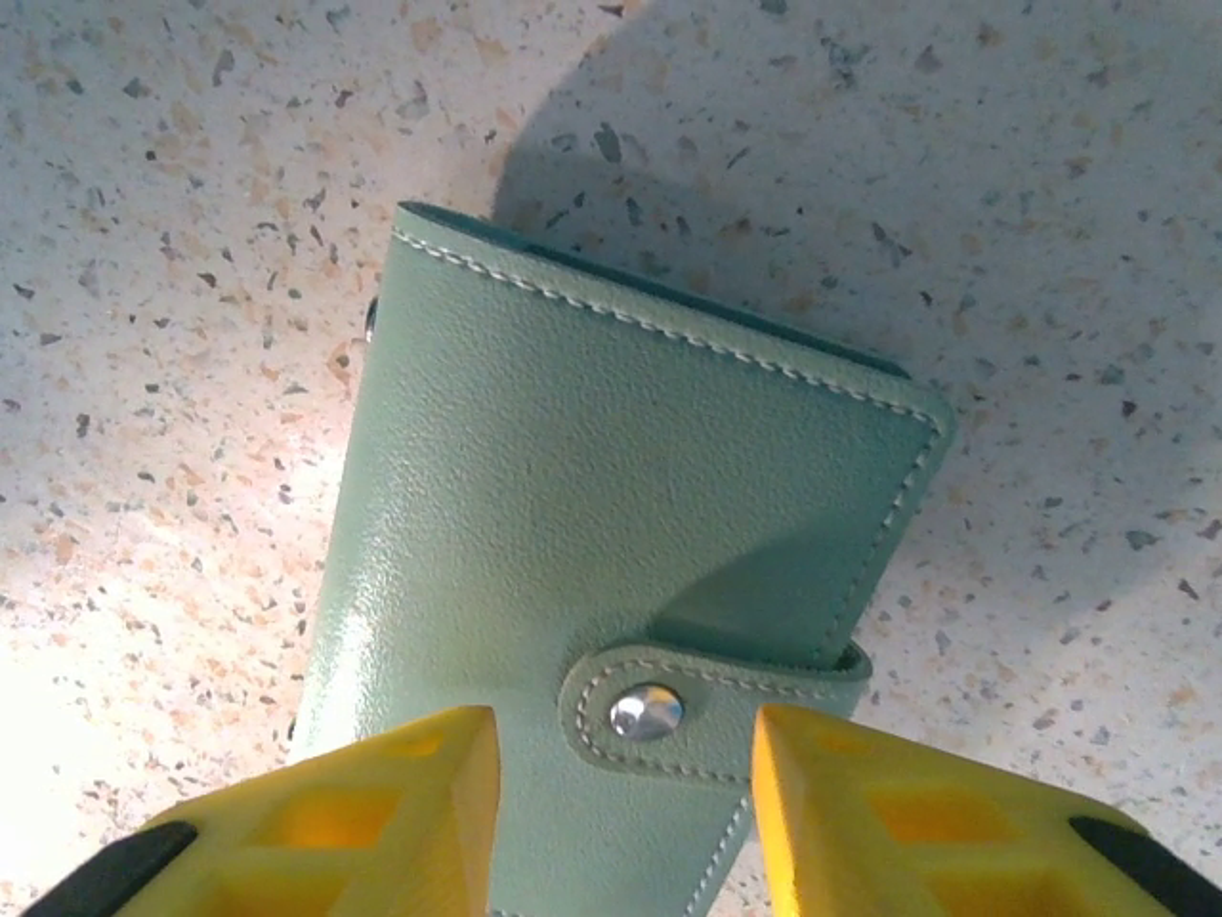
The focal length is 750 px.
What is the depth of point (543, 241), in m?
0.10
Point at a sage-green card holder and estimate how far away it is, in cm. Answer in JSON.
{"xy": [631, 495], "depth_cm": 9.5}
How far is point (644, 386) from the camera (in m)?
0.09
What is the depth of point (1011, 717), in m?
0.12
